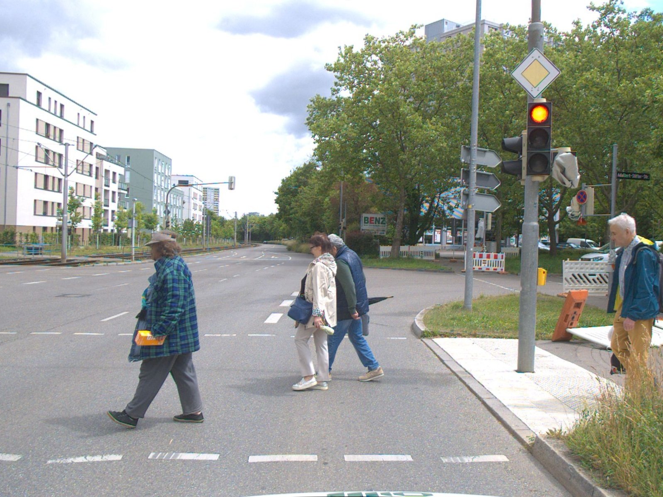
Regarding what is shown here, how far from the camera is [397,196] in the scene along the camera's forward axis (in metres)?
54.1

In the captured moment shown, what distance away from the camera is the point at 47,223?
78893 mm

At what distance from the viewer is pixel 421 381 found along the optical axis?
7.61m

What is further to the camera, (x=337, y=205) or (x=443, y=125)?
(x=337, y=205)

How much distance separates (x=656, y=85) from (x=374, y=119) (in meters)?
23.3

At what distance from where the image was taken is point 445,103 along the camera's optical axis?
47068mm

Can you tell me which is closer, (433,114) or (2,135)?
(433,114)

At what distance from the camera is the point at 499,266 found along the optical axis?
39.9m

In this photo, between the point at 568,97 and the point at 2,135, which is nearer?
the point at 568,97

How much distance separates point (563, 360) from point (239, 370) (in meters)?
4.22

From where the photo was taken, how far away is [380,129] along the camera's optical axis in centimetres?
4245

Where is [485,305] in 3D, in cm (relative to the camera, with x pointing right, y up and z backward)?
(357, -126, -1548)

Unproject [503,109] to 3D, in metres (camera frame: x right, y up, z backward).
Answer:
(10.54, 8.14, -40.83)

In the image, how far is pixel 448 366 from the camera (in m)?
8.43

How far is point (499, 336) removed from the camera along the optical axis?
35.7 ft

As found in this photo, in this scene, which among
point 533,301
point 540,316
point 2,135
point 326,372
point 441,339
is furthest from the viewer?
point 2,135

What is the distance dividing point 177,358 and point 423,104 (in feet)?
154

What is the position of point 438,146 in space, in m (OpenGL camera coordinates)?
(6.25, 5.67, -38.89)

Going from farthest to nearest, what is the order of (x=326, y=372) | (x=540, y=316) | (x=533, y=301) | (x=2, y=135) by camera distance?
(x=2, y=135), (x=533, y=301), (x=540, y=316), (x=326, y=372)

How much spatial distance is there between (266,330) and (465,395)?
5.12 metres

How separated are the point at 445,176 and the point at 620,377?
4174cm

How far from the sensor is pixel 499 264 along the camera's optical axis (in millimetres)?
40683

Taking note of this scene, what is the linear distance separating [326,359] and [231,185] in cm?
4687
